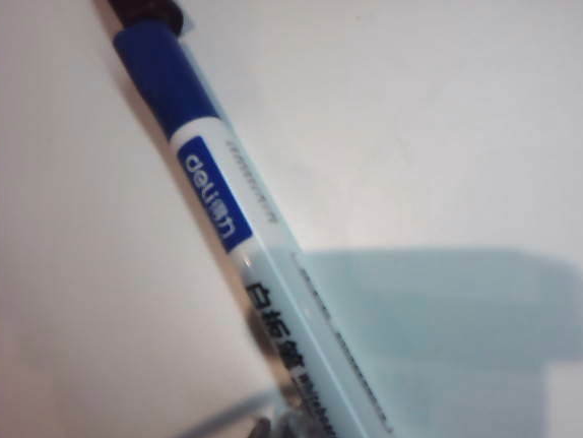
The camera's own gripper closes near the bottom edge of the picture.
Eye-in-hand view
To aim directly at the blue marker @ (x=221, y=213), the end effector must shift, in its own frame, up.
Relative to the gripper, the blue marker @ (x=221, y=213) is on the left.
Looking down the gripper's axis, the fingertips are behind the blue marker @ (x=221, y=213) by 3.3 centimeters.
